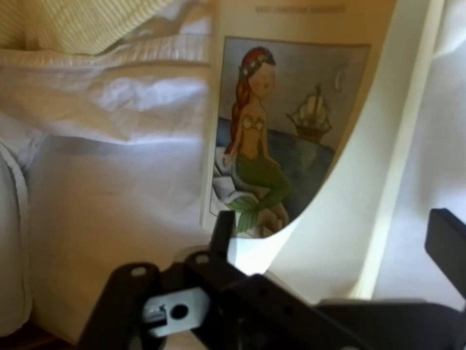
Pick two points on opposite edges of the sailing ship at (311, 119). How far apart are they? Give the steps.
Real span ≈ 2.1 cm
Edges: (297, 133), (327, 104)
Apparent span = sqrt((327 - 297)^2 + (133 - 104)^2) = 42 px
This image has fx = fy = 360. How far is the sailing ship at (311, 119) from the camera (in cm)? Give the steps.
Distance from the camera = focal length * real span / apparent span = 360 * 2.1 / 42 = 18.0 cm
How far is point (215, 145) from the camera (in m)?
0.23
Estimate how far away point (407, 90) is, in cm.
16.1
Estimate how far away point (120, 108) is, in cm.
34.3
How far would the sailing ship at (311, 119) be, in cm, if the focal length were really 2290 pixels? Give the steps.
Distance from the camera = focal length * real span / apparent span = 2290 * 2.1 / 42 = 114.5 cm
